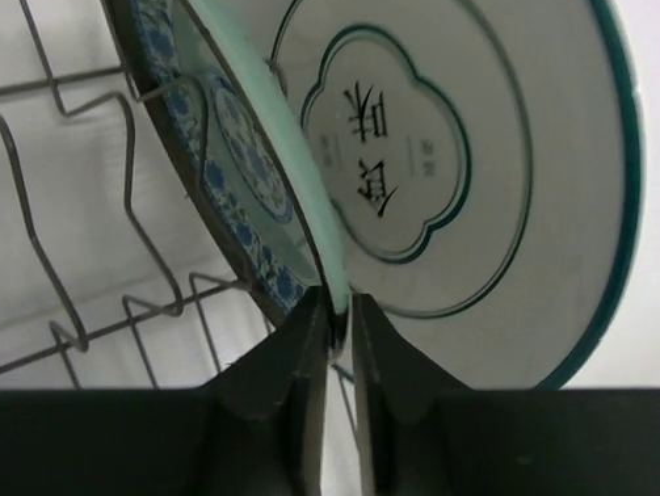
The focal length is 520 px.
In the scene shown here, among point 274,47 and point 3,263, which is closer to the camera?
point 274,47

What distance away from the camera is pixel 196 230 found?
264mm

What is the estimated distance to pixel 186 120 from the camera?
225 mm

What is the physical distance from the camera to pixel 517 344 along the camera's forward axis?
15.3cm

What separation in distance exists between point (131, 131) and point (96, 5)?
58 millimetres

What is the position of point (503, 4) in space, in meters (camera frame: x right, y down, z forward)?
(0.043, -0.060, 0.124)

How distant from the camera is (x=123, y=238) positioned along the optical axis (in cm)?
25.2

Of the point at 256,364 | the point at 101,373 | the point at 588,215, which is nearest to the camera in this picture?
the point at 256,364

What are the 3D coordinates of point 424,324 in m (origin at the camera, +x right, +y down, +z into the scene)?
(0.036, 0.029, 0.197)

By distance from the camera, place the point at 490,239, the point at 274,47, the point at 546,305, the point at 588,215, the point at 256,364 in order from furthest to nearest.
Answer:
the point at 274,47 > the point at 490,239 > the point at 546,305 > the point at 588,215 > the point at 256,364

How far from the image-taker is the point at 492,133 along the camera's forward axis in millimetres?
146

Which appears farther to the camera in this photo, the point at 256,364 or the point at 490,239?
the point at 490,239

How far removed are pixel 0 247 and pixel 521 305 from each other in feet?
0.72

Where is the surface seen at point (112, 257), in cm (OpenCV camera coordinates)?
(-10.5, 0.5, 25.1)

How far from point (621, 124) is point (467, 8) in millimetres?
56

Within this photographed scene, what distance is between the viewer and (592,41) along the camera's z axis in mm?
103

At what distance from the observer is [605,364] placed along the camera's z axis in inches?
16.43

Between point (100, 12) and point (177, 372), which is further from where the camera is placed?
point (177, 372)

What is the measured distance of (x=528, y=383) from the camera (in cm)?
14.8

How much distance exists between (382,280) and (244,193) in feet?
0.22

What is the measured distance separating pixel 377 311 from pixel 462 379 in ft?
0.14

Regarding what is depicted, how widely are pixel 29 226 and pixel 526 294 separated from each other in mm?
213

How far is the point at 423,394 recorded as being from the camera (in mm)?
77
